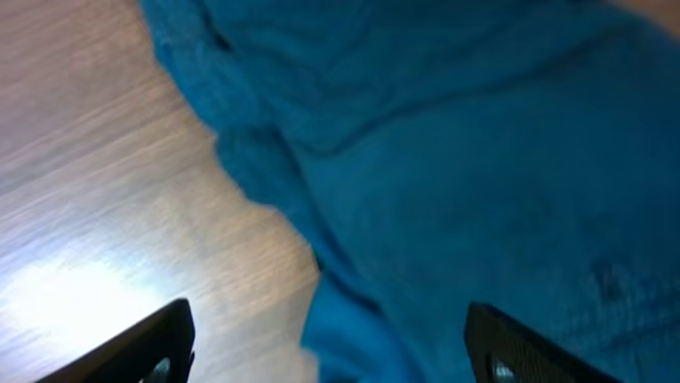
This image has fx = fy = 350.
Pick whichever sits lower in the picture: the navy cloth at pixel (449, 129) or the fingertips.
The fingertips
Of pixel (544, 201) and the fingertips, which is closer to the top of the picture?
Pixel (544, 201)
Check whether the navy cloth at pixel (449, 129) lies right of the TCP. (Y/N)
Y
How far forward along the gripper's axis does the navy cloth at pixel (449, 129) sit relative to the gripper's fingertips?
Approx. 9.1cm
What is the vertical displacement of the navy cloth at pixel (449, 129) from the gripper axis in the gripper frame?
Up 2.9cm
